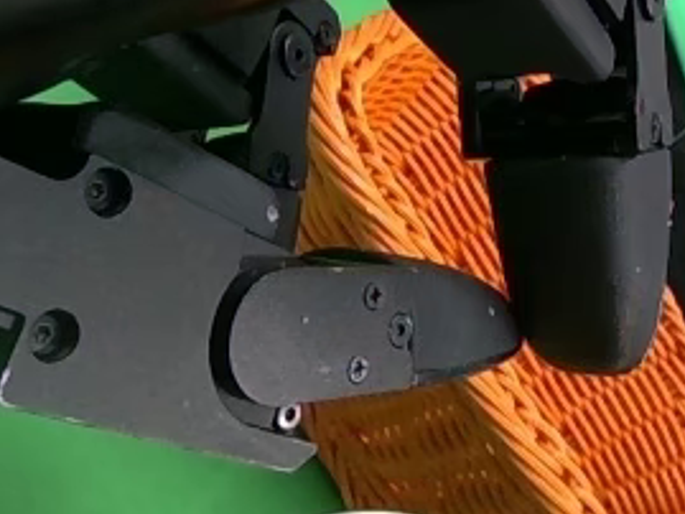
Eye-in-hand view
Checking point 207,87 against point 464,446, the one with less depth is point 207,87.
In this image, the depth of point 564,19 is roughly 11.9 cm.
Point 564,19 and point 98,324 are 6.4 cm apart.
The Euclidean distance from point 569,413 to point 513,29 measures 34.4 cm.
The z-distance from the camera to point 98,324 is 10.7 cm.
Point 569,413 lies at roughly 44.3 cm from the camera.
The distance between the lens and point 347,105 is 26.6 cm.
